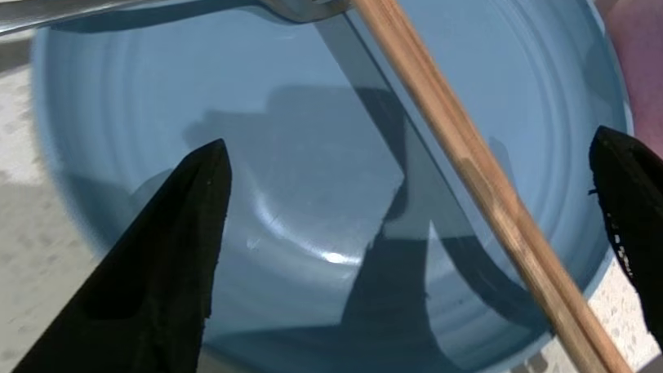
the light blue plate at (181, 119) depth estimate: 18 cm.
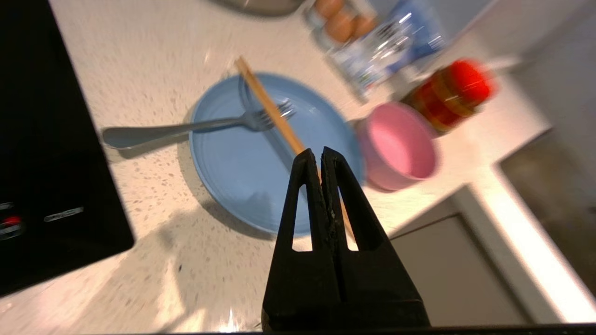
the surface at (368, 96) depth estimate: 46 cm.
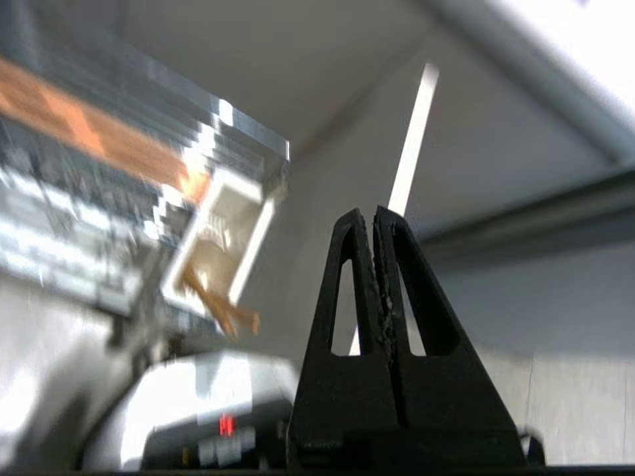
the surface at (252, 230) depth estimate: 53 cm.
